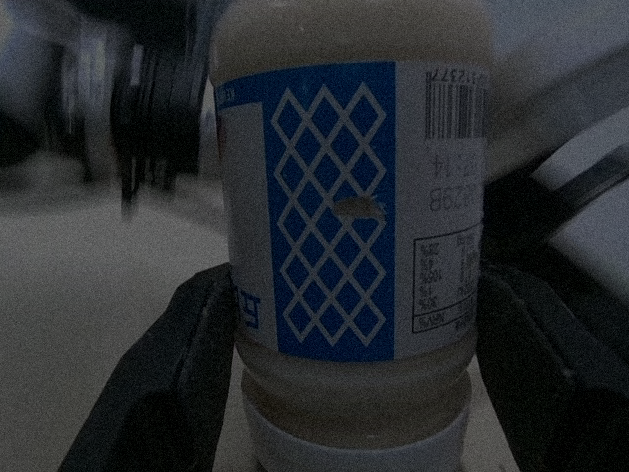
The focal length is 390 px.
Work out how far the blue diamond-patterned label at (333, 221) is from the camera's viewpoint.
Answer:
2.6 inches.
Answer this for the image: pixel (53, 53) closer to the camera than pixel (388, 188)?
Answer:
no
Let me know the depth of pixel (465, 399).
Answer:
3.3 inches from the camera.
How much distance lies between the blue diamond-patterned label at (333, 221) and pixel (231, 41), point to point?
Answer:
Close to 1.4 inches.
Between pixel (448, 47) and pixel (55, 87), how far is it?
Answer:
The distance is about 6.4 inches.
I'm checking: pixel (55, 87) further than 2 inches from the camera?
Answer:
yes
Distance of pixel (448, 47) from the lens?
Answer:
Roughly 2.5 inches from the viewpoint.
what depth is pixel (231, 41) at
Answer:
About 2.6 inches.
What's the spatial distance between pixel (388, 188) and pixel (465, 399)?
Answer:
Around 2.1 inches, point to point.
